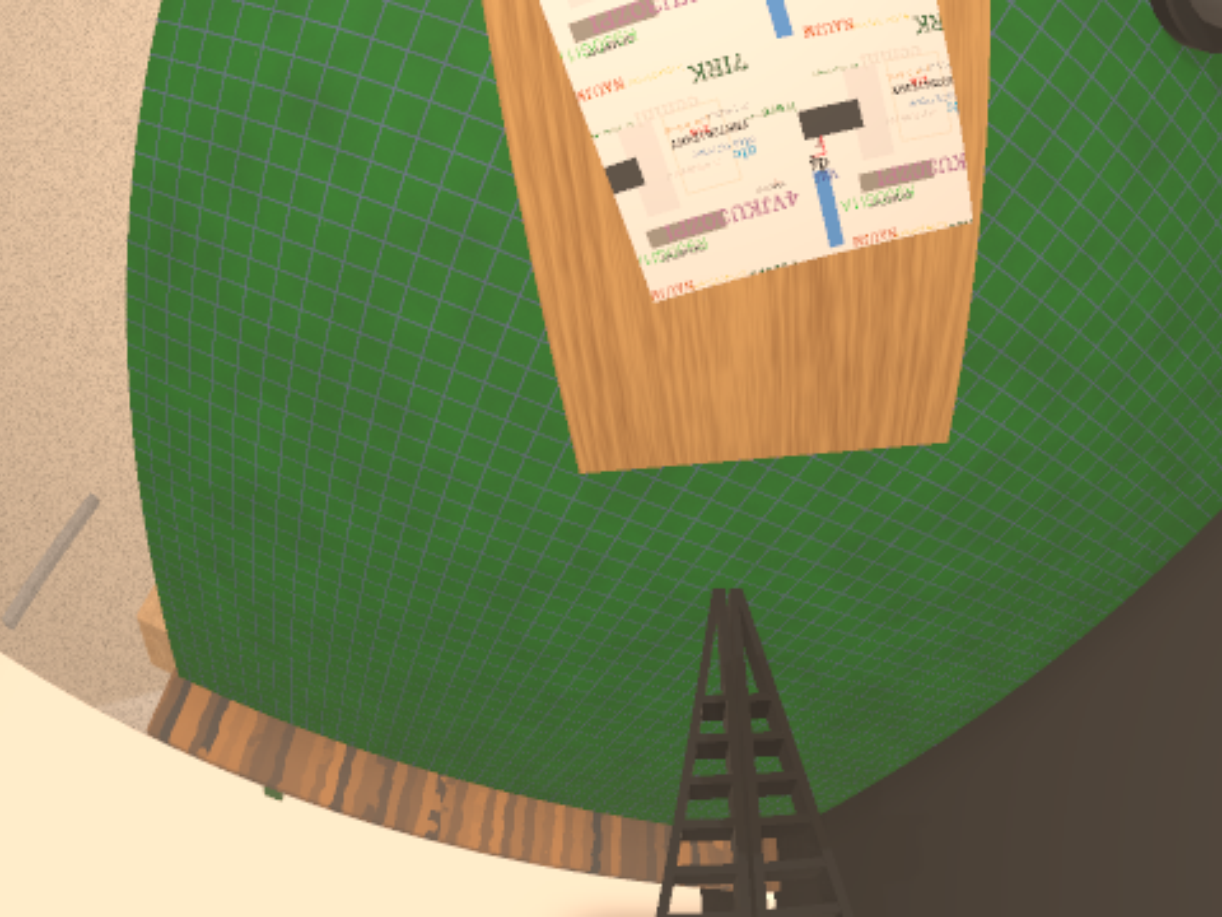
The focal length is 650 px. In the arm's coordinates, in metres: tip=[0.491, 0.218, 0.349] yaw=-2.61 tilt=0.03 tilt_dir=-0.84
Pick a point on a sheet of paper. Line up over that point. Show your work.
Sheet of paper: pixel (765, 128)
Where the gripper would land: (687, 213)
Gap right in the picture ≈ 0.043 m
Gap up in the picture ≈ 0.052 m
Picture right, in the arm's axes = (cos(yaw), sin(yaw)) = (cos(-2.61), sin(-2.61)) = (-0.862, -0.507)
Picture up, in the arm's axes = (-sin(yaw), cos(yaw)) = (0.507, -0.862)
Move = gap right × picture right + gap up × picture up = 0.043 × (-0.862, -0.507) + 0.052 × (0.507, -0.862) = (-0.011, -0.067) m
New position = tip + move = (0.491, 0.218) + (-0.011, -0.067) = (0.480, 0.151) m
Length of the move = √((-0.011)² + (-0.067)²) = 0.068 m
Lined up before the move (within 0.02 m)? 0.068 ≥ 0.02, so no
